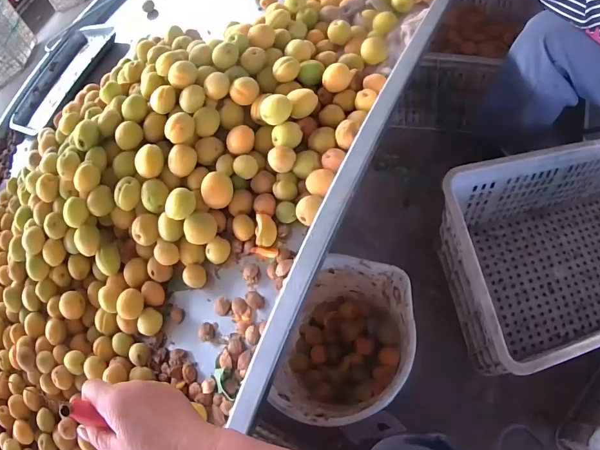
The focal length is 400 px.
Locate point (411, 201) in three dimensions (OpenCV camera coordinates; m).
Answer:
(0.266, -0.057, 0.923)

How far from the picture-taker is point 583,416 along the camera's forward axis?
1.867 feet

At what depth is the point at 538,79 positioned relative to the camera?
1.827 feet

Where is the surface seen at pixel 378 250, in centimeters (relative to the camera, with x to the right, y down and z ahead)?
(18.2, 6.0, 90.6)

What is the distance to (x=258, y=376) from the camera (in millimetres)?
401

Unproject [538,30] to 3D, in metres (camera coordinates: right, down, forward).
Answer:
(0.364, -0.329, 0.503)

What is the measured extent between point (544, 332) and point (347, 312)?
1.440 feet

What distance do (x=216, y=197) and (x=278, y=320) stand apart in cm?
17.9

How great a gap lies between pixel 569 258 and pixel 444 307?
1.092ft

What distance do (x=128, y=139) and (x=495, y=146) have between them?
778mm

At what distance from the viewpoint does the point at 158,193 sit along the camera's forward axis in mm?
512

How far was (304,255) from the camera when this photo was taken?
0.441 meters

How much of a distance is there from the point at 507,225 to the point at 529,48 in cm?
45.0

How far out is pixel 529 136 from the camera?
0.676 metres

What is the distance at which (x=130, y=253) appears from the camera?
1.786ft

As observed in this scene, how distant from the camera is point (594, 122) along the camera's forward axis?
2.912ft

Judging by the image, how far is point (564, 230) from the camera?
2.616 feet

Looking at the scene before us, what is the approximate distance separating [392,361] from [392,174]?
470mm
